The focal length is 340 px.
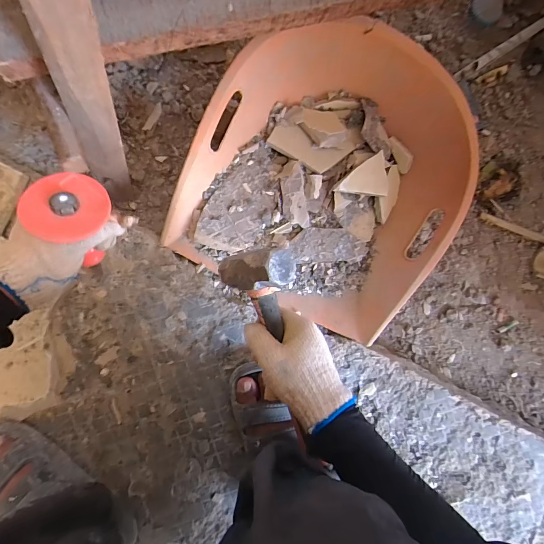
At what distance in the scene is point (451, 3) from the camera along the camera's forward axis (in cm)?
62.2

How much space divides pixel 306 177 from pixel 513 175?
41.6 centimetres

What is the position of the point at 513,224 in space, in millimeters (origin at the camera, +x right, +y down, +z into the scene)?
(484, -95, 674)

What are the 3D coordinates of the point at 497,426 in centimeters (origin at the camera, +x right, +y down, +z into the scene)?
(39.0, 26.6, 58.1)

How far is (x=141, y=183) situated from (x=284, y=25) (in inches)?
13.08

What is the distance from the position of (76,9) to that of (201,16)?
0.128 meters

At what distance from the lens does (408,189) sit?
582 millimetres

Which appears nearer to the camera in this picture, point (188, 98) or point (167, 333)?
point (167, 333)

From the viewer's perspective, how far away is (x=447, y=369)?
65.6 cm

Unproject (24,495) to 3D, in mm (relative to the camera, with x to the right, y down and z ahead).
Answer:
(-317, 286, 430)

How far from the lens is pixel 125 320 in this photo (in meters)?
0.492

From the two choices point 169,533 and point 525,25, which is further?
point 525,25

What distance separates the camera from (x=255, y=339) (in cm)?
36.7

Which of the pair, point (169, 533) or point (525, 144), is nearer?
point (169, 533)

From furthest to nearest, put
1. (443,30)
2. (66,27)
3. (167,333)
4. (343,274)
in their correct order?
1. (443,30)
2. (343,274)
3. (167,333)
4. (66,27)

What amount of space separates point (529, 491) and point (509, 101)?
722 millimetres

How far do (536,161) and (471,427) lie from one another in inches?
20.99

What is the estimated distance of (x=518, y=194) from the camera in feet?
2.166

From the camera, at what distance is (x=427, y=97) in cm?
51.5

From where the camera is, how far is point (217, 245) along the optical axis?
511mm

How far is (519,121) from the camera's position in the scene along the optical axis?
648 millimetres

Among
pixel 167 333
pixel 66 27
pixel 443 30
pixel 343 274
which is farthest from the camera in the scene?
pixel 443 30
